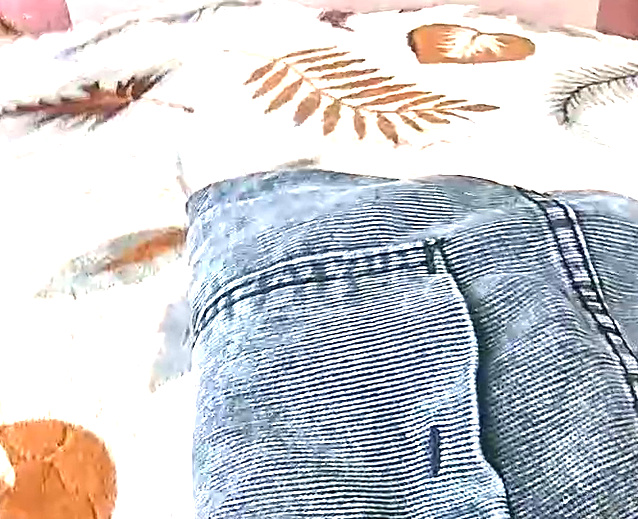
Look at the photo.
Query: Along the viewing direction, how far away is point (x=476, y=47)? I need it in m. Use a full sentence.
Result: Point (x=476, y=47) sits 0.494 m from the camera.
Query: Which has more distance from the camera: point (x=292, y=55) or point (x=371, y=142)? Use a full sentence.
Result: Comparing how far point (x=371, y=142) and point (x=292, y=55) are from the camera, the farther is point (x=292, y=55).
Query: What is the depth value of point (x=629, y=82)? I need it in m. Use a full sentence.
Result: In camera coordinates, point (x=629, y=82) has a depth of 0.479 m.
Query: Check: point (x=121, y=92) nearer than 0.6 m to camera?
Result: yep
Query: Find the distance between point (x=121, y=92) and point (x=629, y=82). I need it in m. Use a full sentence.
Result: The direct distance between point (x=121, y=92) and point (x=629, y=82) works out to 0.434 m.
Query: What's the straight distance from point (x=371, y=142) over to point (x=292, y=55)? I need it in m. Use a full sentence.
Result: A string stretched from point (x=371, y=142) to point (x=292, y=55) would measure 0.145 m.
